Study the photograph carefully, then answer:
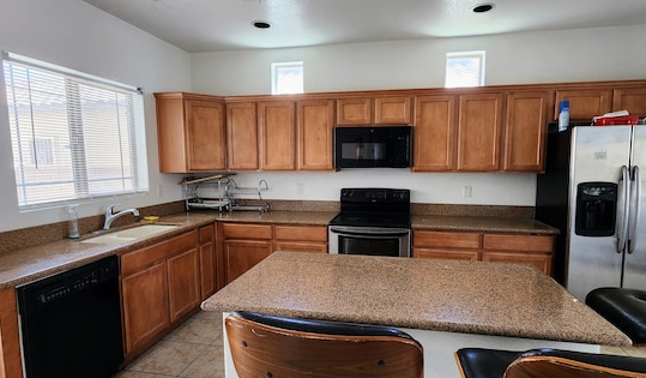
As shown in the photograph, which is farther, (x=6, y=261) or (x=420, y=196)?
(x=420, y=196)

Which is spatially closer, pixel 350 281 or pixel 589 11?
pixel 350 281

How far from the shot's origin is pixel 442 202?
375cm

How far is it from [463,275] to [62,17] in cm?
318

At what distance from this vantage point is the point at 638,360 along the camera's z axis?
72cm

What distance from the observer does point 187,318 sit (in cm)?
324

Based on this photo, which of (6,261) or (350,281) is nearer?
(350,281)

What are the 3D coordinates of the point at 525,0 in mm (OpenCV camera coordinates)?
(1550, -1435, 2763)

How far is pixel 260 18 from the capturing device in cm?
310

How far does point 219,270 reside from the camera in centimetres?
364

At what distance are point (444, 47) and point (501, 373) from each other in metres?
3.31

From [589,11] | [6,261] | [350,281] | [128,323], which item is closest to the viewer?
[350,281]

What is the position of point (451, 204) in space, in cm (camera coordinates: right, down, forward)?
(135, 17, 372)

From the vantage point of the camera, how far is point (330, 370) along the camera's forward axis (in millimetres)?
862

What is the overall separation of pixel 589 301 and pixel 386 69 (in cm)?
276

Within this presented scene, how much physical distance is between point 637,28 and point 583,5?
0.93 meters

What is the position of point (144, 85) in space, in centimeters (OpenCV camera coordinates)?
(-171, -98, 343)

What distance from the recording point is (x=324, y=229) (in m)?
3.39

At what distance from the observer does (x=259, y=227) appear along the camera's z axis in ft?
11.6

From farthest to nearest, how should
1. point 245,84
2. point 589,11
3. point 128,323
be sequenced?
point 245,84
point 589,11
point 128,323

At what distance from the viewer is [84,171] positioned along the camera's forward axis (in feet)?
9.29

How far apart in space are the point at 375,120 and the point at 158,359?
108 inches

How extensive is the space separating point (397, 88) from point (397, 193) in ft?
3.61
